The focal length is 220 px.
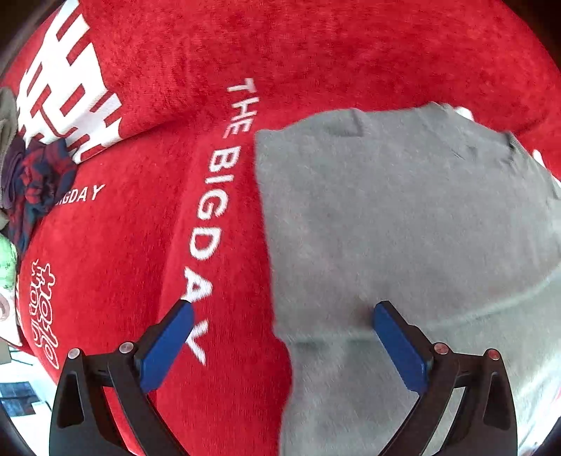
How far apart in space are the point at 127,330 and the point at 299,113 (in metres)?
0.25

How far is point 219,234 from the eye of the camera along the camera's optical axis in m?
0.16

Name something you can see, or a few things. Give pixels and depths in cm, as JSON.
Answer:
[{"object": "red cloth", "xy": [316, 53], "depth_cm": 14.5}, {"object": "small grey knit garment", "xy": [403, 218], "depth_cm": 12.2}]

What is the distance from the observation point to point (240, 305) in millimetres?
132

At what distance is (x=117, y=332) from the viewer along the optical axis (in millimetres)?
137

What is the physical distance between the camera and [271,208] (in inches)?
5.73

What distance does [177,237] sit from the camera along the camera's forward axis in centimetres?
16.6

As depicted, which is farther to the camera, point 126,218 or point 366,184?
point 126,218

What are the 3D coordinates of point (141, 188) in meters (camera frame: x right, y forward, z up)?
(-0.140, 0.179, 0.049)

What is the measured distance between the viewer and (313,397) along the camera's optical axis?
0.325 ft

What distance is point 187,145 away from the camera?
0.647 ft

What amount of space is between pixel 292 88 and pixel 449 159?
6.51 inches

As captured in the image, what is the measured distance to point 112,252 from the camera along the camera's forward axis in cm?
15.8

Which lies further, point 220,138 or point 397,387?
point 220,138

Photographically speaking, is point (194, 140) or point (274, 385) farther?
point (194, 140)

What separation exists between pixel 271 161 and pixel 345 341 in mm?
133

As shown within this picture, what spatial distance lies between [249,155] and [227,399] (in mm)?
189

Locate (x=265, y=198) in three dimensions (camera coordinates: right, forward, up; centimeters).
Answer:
(-1.2, 14.9, 2.8)
